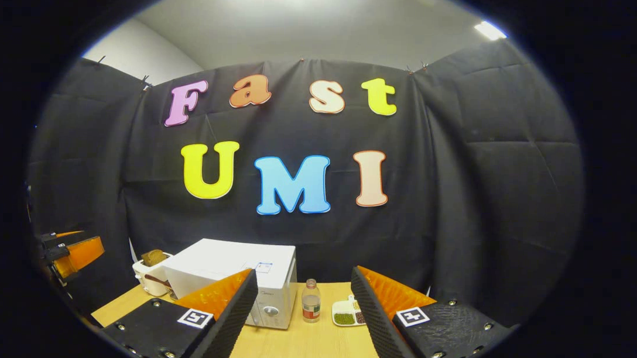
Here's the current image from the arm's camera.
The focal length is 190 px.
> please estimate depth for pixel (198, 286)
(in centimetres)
35.1 cm
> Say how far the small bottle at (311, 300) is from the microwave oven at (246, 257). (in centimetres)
25.7 cm
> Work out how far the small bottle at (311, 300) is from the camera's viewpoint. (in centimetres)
44.9 cm
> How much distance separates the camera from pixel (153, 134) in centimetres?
77.0 cm
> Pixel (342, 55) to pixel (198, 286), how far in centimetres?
233.2 cm
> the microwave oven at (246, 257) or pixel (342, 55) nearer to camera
the microwave oven at (246, 257)
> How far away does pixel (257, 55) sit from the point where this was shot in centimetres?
164.7 cm
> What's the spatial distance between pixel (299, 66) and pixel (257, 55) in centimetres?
124.9 cm
